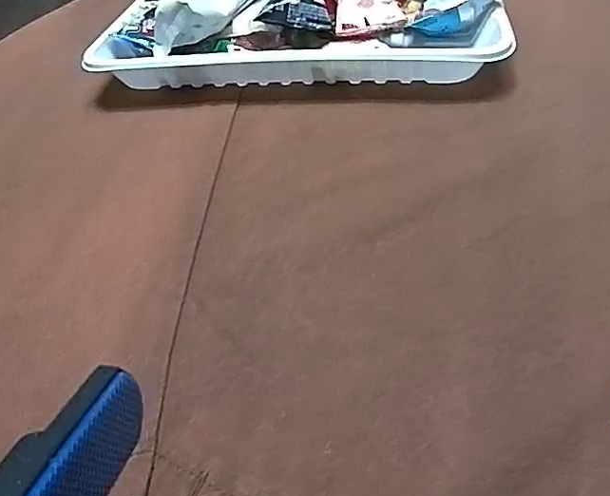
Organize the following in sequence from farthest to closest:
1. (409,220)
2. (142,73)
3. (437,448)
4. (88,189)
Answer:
(142,73) > (88,189) > (409,220) > (437,448)

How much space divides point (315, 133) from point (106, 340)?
164 mm

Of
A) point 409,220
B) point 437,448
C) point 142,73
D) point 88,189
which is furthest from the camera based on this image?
point 142,73

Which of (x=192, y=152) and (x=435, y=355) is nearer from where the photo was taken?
(x=435, y=355)

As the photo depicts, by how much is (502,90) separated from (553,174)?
0.277 ft

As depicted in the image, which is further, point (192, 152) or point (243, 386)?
point (192, 152)

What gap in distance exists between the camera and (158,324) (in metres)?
0.245

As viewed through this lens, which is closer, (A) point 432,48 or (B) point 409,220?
(B) point 409,220

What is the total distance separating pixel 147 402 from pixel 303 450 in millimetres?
65

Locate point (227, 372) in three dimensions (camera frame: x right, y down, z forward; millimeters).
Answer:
(-31, 49, 225)

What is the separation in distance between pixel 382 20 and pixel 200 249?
19.5cm

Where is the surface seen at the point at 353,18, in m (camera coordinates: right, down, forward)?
(0.030, -0.149, 0.357)

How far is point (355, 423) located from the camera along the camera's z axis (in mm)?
203

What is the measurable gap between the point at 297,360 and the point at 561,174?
0.543 feet

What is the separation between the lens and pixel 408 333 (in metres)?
0.227

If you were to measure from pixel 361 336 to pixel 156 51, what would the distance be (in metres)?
0.238

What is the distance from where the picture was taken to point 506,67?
35.6 centimetres

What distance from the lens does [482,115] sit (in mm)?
320

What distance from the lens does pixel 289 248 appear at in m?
0.267

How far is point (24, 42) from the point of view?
0.498m

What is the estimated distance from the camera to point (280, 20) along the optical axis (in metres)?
0.348

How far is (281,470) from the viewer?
0.194 metres

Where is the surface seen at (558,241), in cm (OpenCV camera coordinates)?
(11.4, -0.2, 24.7)
